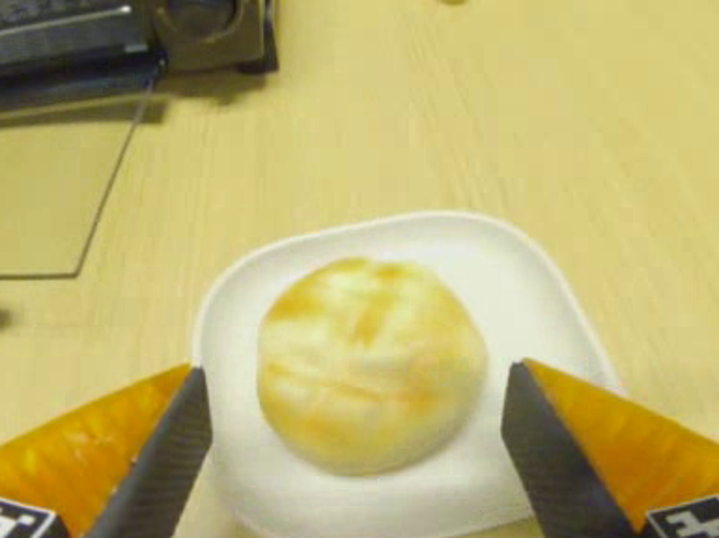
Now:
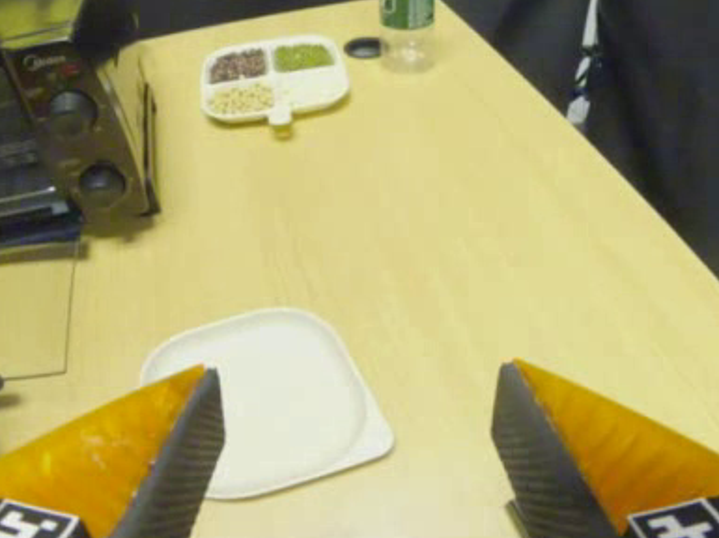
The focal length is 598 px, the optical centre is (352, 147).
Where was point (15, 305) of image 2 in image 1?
[48, 179]
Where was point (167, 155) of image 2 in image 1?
[293, 8]
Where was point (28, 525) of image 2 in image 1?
on the gripper
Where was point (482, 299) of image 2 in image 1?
out of view
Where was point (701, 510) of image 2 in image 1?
on the gripper
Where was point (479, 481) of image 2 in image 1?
out of view
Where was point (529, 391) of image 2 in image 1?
on the gripper
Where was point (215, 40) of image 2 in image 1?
out of view
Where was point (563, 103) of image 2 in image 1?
out of view
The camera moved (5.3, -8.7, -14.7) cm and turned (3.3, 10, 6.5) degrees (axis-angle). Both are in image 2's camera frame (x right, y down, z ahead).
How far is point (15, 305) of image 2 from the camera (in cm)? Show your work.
Same point in image 1: (48, 179)
Lens distortion: too large to triangulate
Depth by eye ≈ 41.3 cm
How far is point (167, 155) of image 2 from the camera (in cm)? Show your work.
Same point in image 1: (293, 8)
Lens distortion: too large to triangulate
Depth by eye ≈ 55.8 cm
